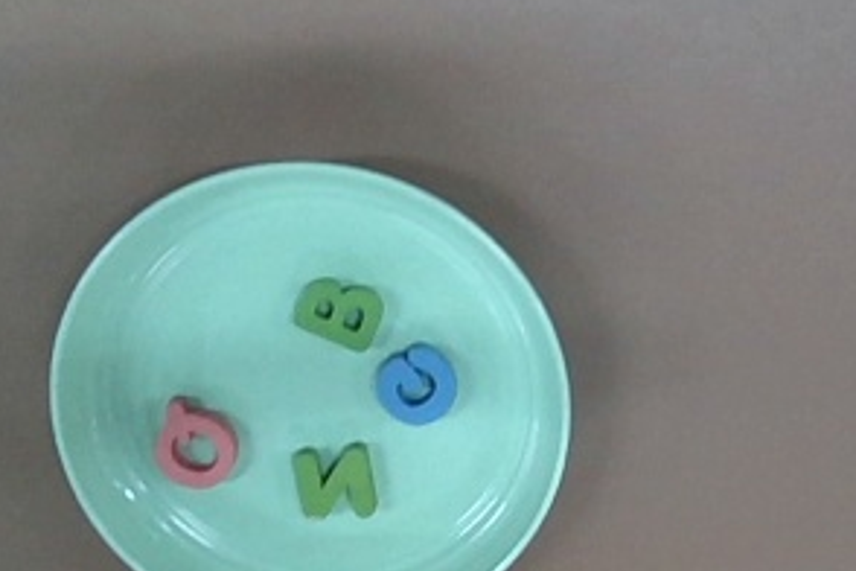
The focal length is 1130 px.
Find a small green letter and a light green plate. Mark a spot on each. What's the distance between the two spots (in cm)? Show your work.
Small green letter: pixel (350, 473), depth ~ 46.1 cm
Light green plate: pixel (184, 304), depth ~ 43.9 cm
Offset across the image ~ 9.0 cm
Depth offset = 46.1 - 43.9 = 2.2 cm
Distance = sqrt(offset across the image**2 + depth offset**2) = sqrt(9.0**2 + 2.2**2) = 9.3 cm
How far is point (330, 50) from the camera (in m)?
0.416
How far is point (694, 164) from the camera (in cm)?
43.9
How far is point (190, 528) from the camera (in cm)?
46.6
